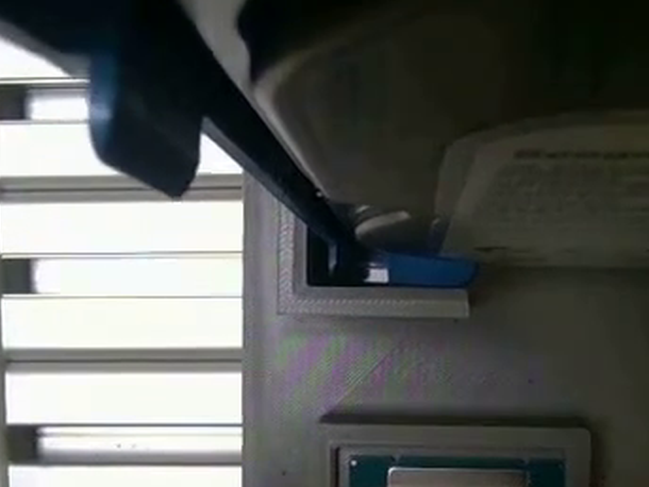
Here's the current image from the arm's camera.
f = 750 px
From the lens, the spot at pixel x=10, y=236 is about 18.3 cm away.
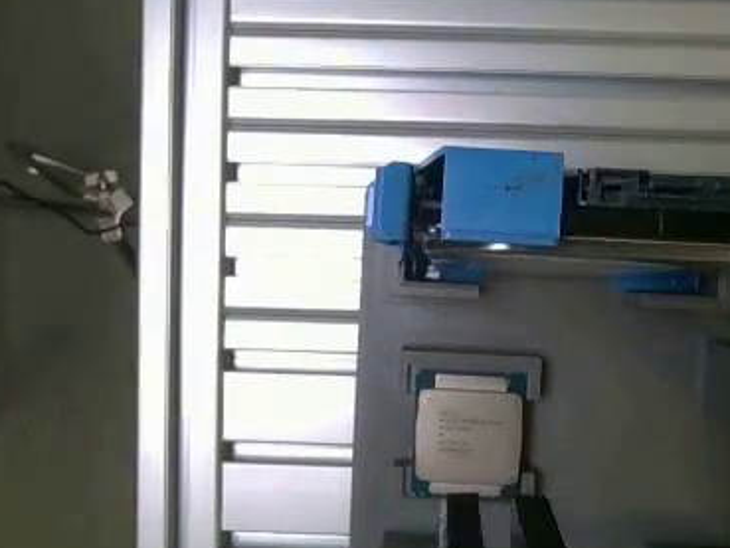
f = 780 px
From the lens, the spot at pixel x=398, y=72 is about 32.9 cm away.
